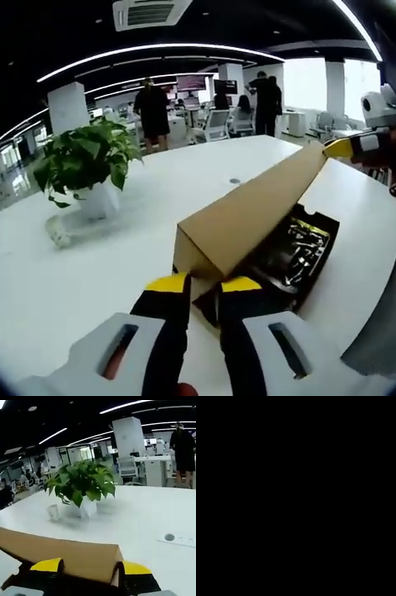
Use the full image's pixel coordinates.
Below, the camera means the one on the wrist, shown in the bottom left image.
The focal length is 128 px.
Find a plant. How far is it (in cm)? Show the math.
Location: (81, 485)
Edges: (54, 492), (111, 473)
Size in pixels = √((111 − 54)² + (492 − 473)²) = 60 px
True size ≈ 30.4 cm
Depth = focal length × true size ÷ size in pixels = 128 × 30.4 ÷ 60 = 64.9 cm
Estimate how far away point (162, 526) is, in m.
0.47
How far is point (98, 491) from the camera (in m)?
0.63
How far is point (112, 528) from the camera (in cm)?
55.1
